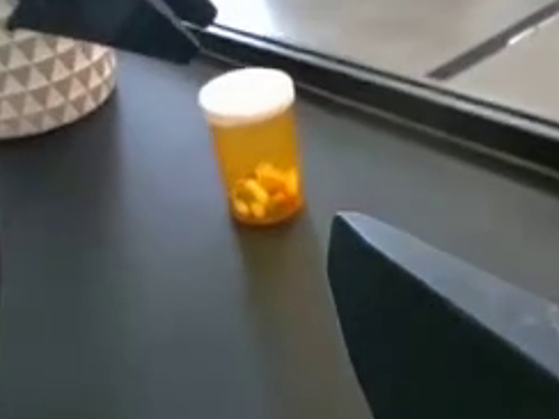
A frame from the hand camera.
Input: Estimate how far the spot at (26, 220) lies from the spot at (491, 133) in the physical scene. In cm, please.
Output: 25.2 cm
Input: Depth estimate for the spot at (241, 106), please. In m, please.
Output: 0.349 m
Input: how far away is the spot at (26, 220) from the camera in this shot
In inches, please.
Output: 16.2 in
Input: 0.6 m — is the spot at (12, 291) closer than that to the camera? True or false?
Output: true
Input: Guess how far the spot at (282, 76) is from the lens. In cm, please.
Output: 36.3 cm
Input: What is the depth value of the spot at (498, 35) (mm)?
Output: 2286 mm
